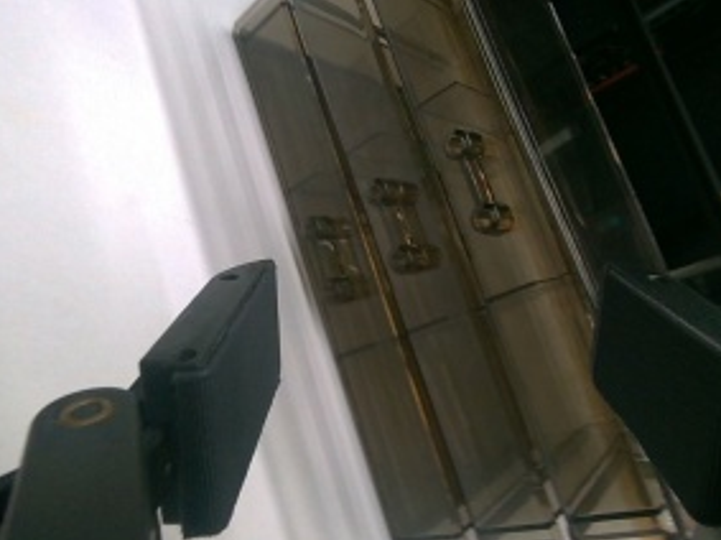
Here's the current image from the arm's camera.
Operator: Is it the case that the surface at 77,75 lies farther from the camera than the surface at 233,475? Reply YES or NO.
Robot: YES
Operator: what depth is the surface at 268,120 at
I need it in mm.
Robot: 237
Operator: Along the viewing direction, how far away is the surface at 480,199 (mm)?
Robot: 177
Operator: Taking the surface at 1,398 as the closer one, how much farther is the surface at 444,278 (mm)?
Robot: 51
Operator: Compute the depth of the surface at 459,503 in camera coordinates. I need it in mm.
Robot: 190
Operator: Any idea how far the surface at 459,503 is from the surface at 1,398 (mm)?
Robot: 140
